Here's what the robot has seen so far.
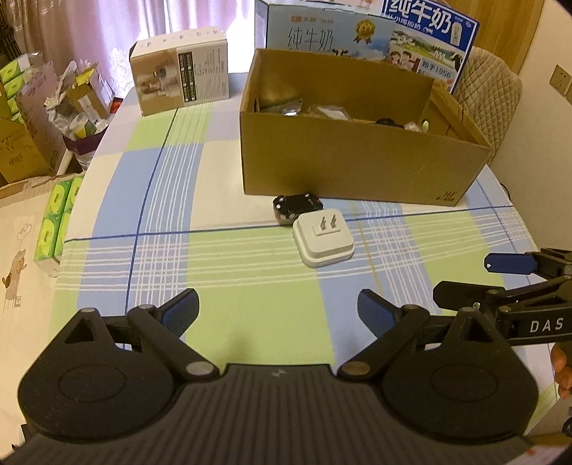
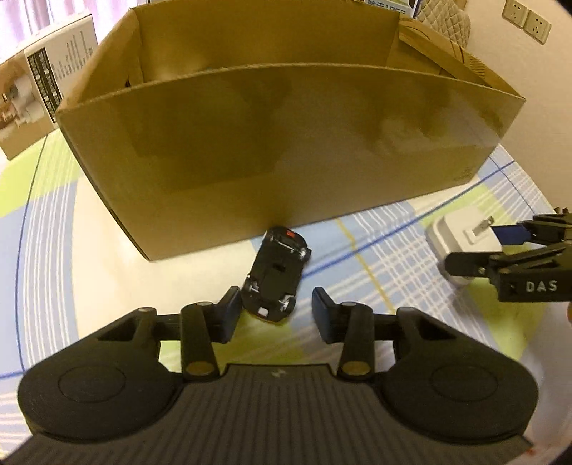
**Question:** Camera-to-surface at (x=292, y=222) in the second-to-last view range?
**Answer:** 0.321 metres from the camera.

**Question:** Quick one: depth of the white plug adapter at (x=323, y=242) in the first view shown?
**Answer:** That's 0.284 metres.

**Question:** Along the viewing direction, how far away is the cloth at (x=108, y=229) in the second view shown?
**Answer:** It's about 0.180 metres away.

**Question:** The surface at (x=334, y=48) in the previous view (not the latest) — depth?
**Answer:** Roughly 0.428 metres.

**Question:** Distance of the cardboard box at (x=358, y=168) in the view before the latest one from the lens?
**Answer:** The cardboard box at (x=358, y=168) in the view before the latest one sits about 0.302 metres away.

